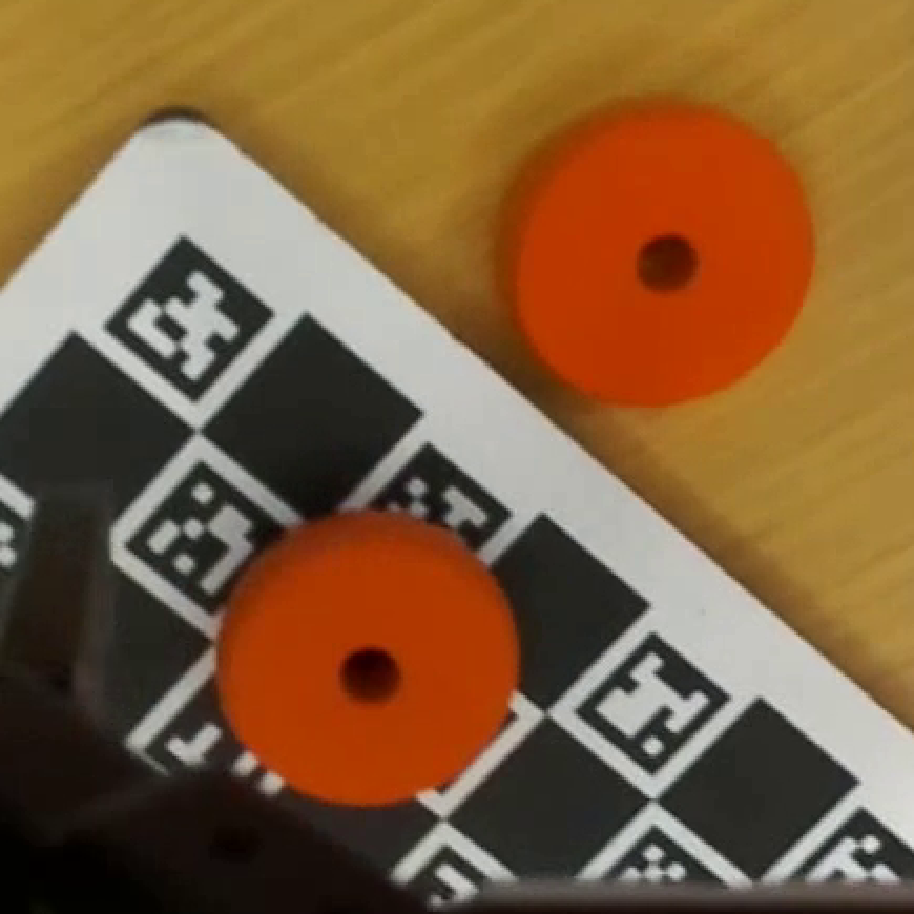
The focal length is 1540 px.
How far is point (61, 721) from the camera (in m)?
0.113
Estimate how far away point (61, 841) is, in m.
0.093
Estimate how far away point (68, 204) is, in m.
0.189
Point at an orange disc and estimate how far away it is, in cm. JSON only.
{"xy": [358, 597], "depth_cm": 18.6}
